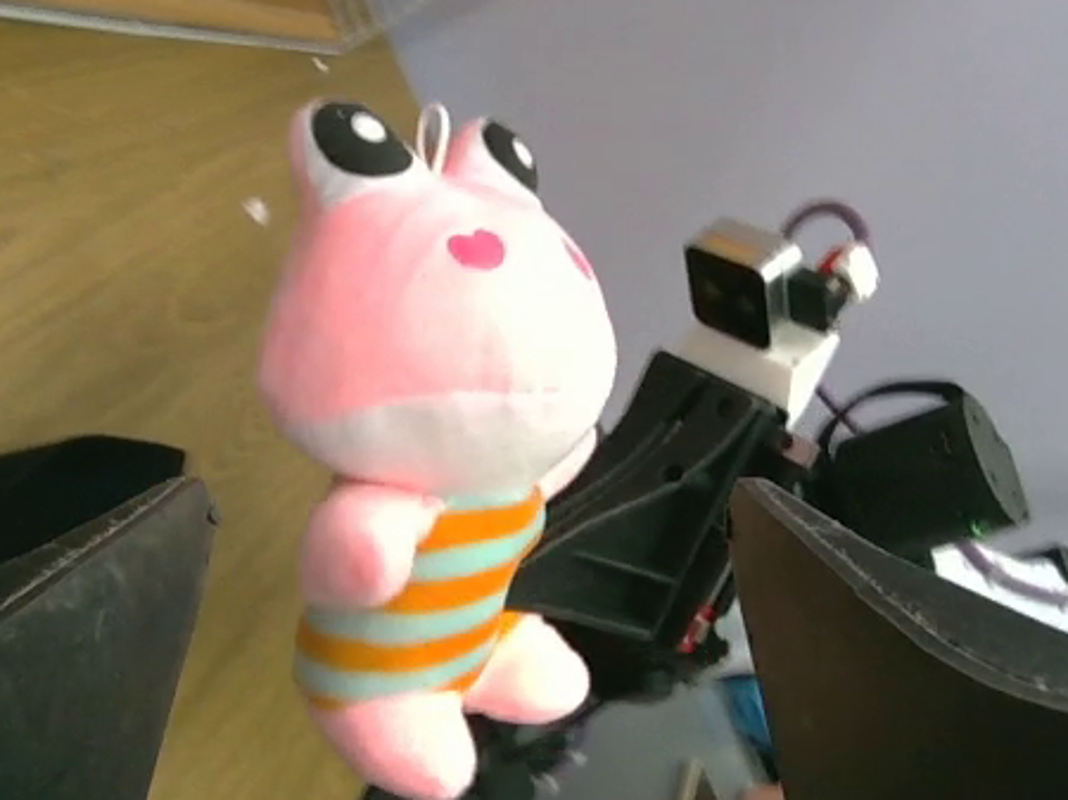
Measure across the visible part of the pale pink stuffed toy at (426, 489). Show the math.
Real size ≈ 19.6 cm
Edge pixels: (400, 793), (458, 133)
Size in pixels = √((458 − 400)² + (793 − 133)²) = 663 px
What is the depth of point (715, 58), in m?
0.72
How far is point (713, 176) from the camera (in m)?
0.76
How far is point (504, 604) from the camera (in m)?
0.31
